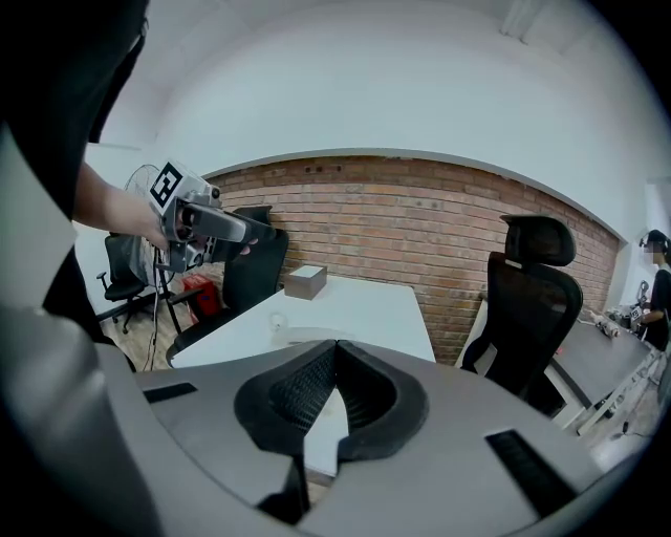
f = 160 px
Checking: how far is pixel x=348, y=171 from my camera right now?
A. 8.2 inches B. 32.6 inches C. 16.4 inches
B

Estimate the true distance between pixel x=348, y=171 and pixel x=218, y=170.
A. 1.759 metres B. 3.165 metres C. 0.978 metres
C

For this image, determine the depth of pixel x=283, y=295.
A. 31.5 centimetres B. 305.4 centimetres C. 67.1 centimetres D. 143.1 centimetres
C

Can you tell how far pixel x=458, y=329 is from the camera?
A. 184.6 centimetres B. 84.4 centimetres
B

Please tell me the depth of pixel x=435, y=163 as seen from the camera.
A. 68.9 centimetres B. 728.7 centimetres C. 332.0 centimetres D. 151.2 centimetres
A

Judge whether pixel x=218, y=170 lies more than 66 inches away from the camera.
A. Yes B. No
B

